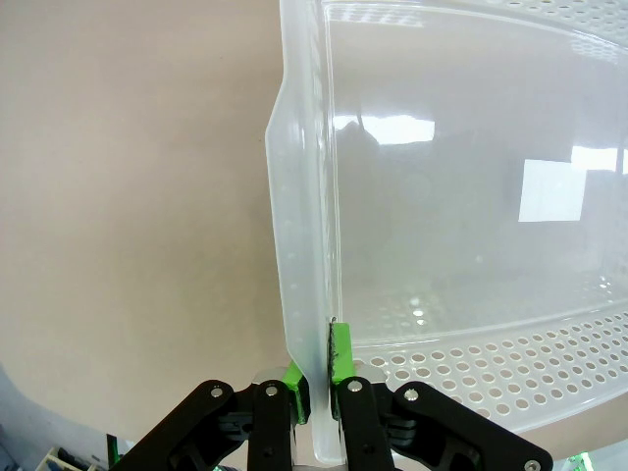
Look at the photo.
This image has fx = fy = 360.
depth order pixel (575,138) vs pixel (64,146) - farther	Pixel (64,146)
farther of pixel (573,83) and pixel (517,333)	Pixel (517,333)
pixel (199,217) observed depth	21 cm
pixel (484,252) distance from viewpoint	21 cm
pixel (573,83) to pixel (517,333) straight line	17 cm
